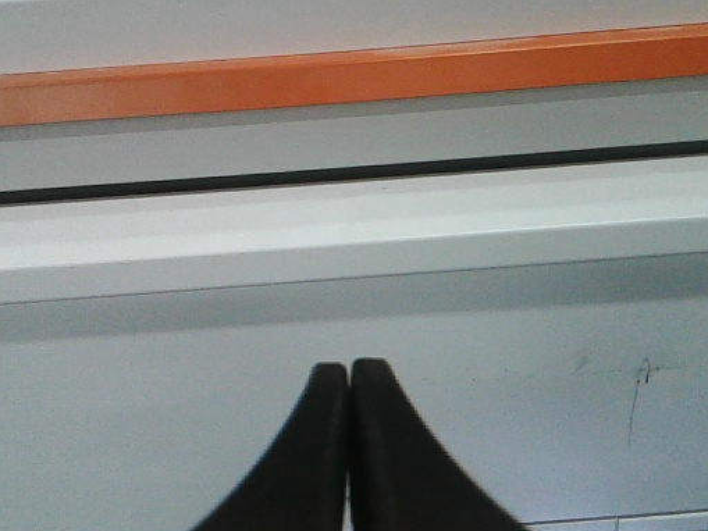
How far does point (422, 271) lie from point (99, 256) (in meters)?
0.16

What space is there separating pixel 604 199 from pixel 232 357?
21.0 cm

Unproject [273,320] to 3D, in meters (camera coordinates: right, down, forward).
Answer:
(-0.042, 0.029, 0.360)

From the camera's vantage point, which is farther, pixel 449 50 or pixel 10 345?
pixel 10 345

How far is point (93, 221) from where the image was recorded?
35.9 centimetres

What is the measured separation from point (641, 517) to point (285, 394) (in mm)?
234

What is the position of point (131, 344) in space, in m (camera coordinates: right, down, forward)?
(-0.118, 0.042, 0.365)

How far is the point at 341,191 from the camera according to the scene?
36.5 cm

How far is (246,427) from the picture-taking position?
39.3 centimetres

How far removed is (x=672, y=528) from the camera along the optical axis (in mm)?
432

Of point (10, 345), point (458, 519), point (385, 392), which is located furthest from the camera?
point (10, 345)

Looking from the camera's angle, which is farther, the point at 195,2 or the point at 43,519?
the point at 43,519

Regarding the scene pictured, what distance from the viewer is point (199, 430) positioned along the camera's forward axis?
0.39 metres

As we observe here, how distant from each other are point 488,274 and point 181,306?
6.23 inches

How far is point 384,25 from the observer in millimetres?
339

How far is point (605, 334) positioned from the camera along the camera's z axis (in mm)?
368

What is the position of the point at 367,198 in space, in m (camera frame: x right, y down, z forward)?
(0.007, -0.036, 0.359)

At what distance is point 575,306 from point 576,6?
152 mm

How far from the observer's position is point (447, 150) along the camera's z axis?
36.9 centimetres

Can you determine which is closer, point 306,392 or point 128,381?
point 306,392

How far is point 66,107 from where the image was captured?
33.4 cm

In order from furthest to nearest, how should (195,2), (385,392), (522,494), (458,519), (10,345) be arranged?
(522,494) > (10,345) > (195,2) > (385,392) > (458,519)

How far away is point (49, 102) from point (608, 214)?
279 millimetres
